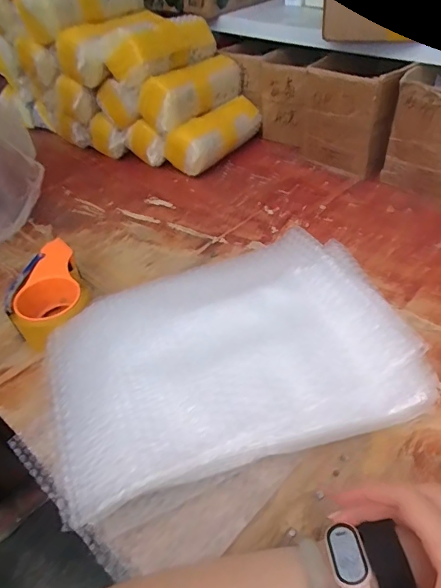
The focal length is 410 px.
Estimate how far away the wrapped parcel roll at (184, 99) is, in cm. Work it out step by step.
Endpoints: (140, 116), (238, 65)
Real span ≈ 22.7 cm
Span in pixels = √((238 - 140)² + (116 - 65)²) = 110 px
Distance from the camera = focal length · real span / span in pixels = 410 · 22.7 / 110 = 84.6 cm
